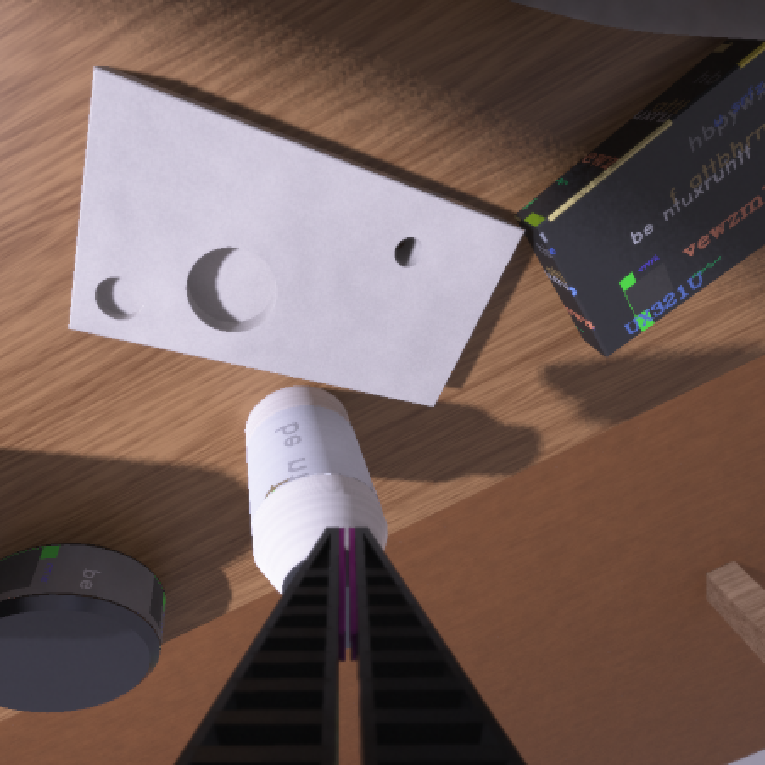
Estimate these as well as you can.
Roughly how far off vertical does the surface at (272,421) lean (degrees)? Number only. 1
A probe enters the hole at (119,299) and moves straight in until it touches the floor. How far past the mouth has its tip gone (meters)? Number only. 0.004
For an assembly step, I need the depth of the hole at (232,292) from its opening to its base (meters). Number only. 0.009
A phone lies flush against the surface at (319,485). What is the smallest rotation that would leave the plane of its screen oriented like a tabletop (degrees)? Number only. 89
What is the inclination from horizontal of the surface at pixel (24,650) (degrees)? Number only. 0
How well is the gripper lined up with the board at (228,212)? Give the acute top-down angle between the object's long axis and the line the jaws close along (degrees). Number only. 21
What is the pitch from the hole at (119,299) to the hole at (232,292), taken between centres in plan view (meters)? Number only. 0.034
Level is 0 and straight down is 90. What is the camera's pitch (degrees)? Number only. 55
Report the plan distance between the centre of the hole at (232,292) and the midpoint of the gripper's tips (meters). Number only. 0.035
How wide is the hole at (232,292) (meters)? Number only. 0.029
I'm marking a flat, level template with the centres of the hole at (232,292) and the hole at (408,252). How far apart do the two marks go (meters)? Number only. 0.059
